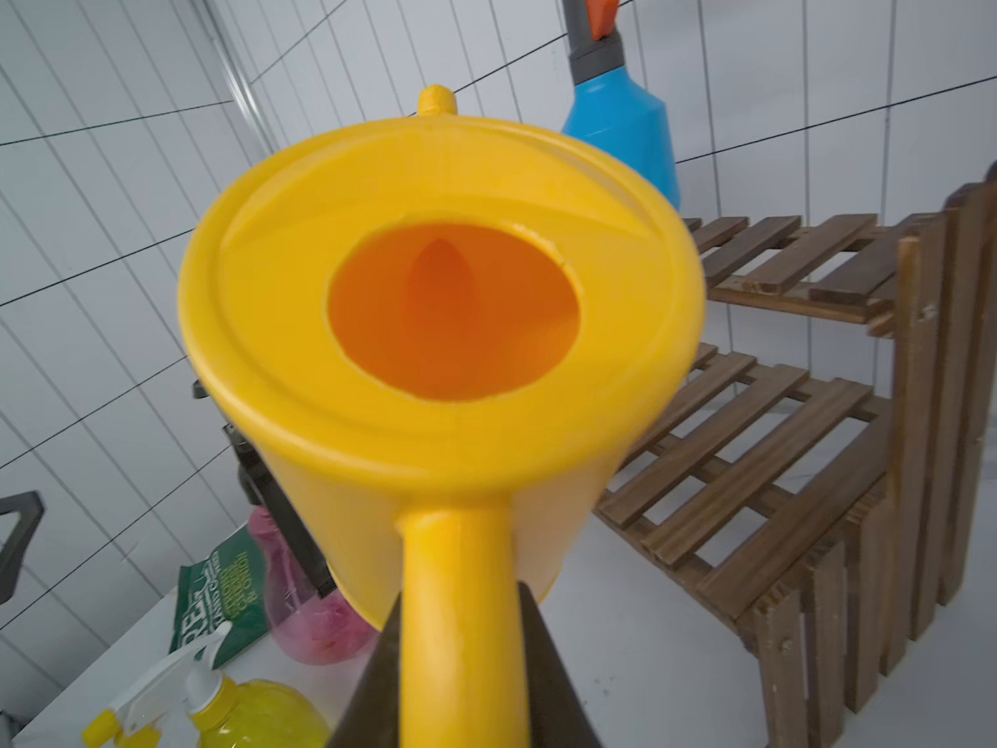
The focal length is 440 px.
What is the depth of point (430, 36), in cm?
58.3
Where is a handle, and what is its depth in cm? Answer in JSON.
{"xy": [462, 648], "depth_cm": 5.3}
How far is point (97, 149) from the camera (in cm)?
65.6
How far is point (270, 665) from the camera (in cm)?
49.6
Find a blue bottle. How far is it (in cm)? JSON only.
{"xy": [618, 119], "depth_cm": 33.5}
